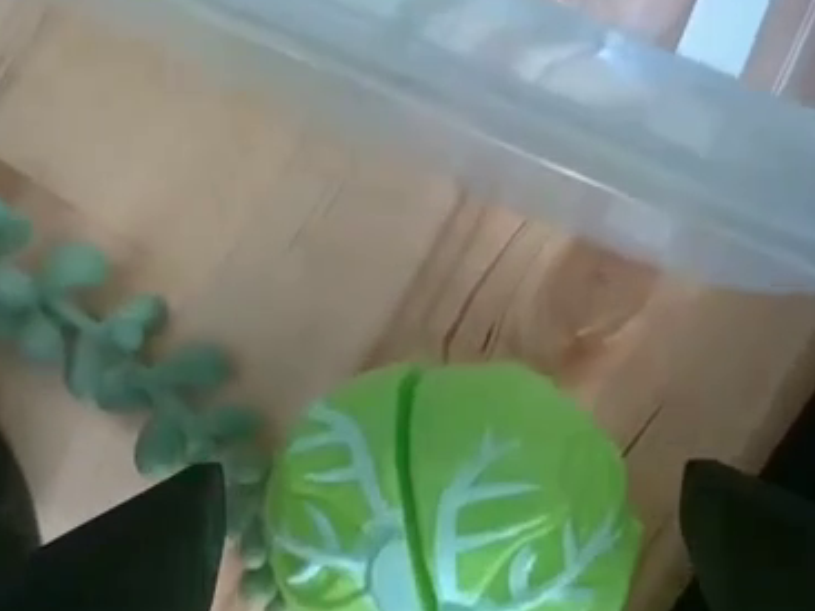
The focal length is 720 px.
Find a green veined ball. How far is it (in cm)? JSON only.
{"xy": [445, 532], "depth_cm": 8.9}
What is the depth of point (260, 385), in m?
0.129
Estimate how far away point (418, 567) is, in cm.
9.0
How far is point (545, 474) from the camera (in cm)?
9.2
